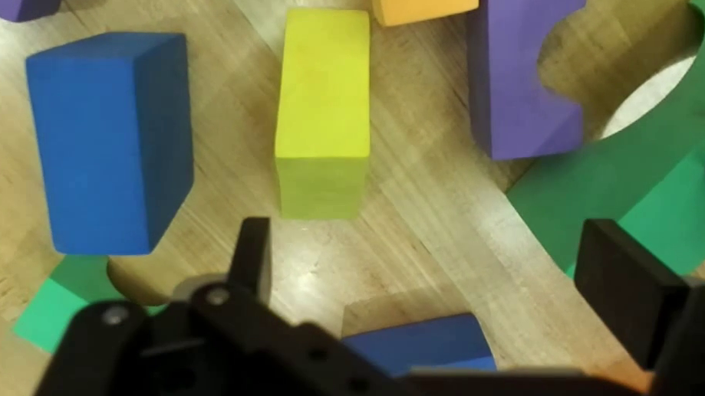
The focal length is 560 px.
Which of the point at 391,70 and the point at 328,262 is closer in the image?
the point at 391,70

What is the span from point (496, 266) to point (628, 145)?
0.328 ft

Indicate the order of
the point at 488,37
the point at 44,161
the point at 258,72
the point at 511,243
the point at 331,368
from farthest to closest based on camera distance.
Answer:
the point at 511,243
the point at 258,72
the point at 488,37
the point at 44,161
the point at 331,368

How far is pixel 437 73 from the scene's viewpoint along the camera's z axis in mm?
263

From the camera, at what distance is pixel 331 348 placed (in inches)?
3.61

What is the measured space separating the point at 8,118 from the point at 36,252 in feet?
0.241

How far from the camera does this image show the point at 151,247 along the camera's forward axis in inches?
8.29

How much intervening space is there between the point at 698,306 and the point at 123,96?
171 mm

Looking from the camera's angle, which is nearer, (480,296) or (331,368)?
(331,368)

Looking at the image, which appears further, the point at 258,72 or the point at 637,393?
the point at 258,72

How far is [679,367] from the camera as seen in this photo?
9.1cm

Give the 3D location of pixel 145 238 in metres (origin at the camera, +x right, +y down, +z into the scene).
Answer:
(-0.077, 0.015, 0.206)

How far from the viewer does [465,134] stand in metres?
0.275

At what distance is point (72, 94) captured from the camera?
0.185 m

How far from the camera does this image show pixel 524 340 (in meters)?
0.322

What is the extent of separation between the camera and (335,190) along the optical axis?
250mm

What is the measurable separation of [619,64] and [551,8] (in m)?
0.068

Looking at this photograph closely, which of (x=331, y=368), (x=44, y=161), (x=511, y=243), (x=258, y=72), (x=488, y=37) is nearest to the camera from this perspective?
(x=331, y=368)

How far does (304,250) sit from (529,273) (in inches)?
4.72

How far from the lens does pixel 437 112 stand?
270mm

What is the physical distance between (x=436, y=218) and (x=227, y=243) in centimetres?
11.0

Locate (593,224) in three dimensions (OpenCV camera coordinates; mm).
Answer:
(65, 7, 156)

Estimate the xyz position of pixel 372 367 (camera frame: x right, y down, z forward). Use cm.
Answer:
(0.3, 2.6, 8.8)
